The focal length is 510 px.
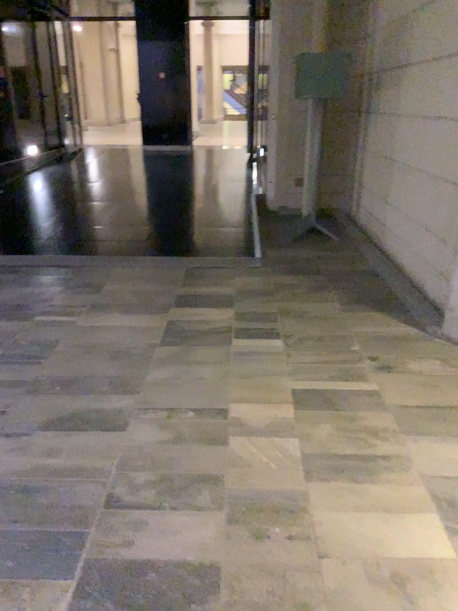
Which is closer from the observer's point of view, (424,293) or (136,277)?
(424,293)

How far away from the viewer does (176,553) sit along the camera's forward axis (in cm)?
165

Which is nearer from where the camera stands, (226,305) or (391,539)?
(391,539)

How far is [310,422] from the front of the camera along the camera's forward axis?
2.31m

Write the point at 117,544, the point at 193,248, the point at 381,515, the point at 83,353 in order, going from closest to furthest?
1. the point at 117,544
2. the point at 381,515
3. the point at 83,353
4. the point at 193,248

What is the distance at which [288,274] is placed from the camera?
14.1ft

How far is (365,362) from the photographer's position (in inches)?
112

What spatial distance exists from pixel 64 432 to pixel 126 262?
102 inches

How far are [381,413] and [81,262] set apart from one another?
10.6ft

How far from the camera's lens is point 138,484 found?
1936 millimetres

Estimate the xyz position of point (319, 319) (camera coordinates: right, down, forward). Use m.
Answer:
(0.61, 0.14, 3.39)

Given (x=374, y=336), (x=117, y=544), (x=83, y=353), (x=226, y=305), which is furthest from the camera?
(x=226, y=305)

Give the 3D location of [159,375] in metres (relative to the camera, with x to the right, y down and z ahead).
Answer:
(-0.37, 0.41, 2.72)

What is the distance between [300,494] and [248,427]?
1.51 feet

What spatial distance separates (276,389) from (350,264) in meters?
2.23

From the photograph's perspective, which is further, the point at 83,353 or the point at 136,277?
the point at 136,277

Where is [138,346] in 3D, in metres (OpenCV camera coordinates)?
(-0.54, 0.28, 3.04)

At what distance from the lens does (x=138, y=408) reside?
7.97 feet

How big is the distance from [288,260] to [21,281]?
2329 mm

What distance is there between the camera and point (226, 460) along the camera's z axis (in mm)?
2072

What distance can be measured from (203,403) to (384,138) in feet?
11.2

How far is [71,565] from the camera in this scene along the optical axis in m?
1.60

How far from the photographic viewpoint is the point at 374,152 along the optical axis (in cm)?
497
